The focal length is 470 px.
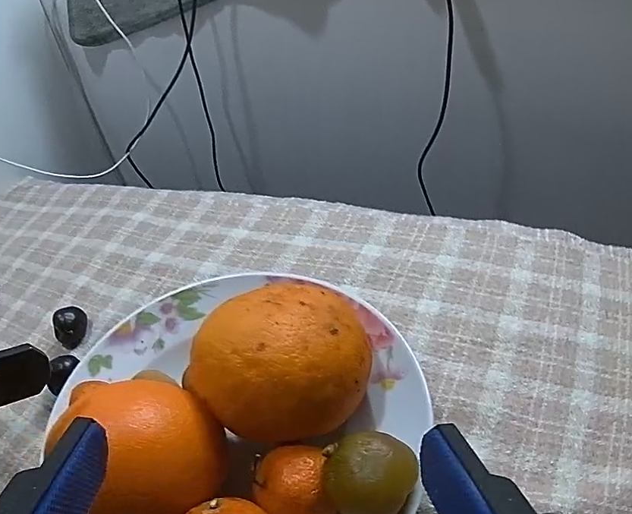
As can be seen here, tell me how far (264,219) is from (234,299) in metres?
0.16

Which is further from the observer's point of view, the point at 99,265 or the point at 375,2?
the point at 375,2

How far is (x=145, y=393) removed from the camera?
0.537 ft

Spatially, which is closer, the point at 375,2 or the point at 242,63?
the point at 375,2

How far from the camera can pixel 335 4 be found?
387 millimetres

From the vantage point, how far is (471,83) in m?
0.39

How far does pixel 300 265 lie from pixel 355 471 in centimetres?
17.2

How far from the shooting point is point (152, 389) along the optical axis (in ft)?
0.55

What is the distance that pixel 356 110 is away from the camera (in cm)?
45.7

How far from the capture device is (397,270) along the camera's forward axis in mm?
284

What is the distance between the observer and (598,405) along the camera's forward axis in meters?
0.20

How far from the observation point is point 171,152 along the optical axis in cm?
60.0

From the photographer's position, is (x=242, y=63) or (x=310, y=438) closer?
(x=310, y=438)

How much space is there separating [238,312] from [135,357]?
88 mm

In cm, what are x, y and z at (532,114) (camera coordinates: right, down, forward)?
(20.0, -13.2, 38.1)

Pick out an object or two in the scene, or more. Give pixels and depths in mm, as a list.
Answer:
- cloth-covered table [598,340]: 222 mm
- flowered plate [397,370]: 196 mm

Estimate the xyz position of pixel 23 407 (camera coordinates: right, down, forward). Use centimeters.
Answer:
(-18.3, 9.2, 24.2)

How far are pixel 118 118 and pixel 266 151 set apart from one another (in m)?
0.23
